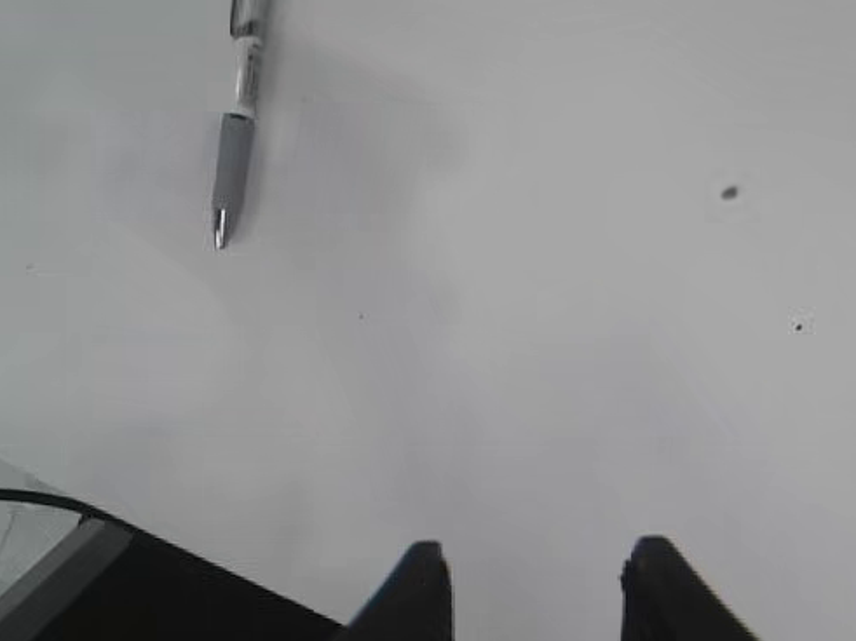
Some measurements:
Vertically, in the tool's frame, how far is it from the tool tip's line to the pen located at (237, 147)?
up: 0.015 metres
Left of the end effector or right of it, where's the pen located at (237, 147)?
left
